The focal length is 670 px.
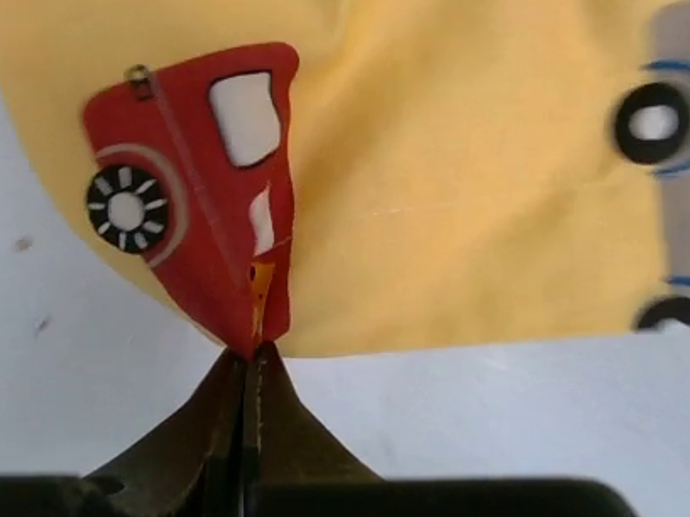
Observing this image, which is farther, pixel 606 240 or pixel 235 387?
pixel 606 240

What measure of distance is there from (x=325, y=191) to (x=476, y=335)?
0.216 feet

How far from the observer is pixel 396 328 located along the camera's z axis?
0.206m

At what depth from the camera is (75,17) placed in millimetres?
172

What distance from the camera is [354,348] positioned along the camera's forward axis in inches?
8.27

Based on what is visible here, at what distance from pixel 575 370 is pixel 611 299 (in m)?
0.027

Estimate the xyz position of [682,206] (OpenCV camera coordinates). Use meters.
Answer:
(0.092, -0.014, 0.193)

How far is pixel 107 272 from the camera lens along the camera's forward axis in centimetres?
19.9

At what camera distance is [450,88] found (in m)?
0.179

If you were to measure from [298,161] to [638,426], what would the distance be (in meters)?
0.141

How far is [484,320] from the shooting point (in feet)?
0.675

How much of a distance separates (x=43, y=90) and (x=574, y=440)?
0.648ft

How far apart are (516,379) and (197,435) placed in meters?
0.148

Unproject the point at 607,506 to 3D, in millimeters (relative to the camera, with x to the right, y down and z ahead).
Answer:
(13, 12, 34)

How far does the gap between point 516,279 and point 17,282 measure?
152mm

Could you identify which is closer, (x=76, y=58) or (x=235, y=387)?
(x=235, y=387)

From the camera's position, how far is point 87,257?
0.197m

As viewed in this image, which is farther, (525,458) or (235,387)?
(525,458)

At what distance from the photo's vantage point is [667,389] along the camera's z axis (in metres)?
0.220

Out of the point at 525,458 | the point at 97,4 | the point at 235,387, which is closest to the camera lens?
the point at 235,387

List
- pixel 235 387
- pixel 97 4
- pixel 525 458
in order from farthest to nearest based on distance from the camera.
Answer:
pixel 525 458
pixel 97 4
pixel 235 387

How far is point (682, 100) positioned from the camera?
183 mm

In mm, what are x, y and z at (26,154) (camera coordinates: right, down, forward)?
(-92, -30, 184)
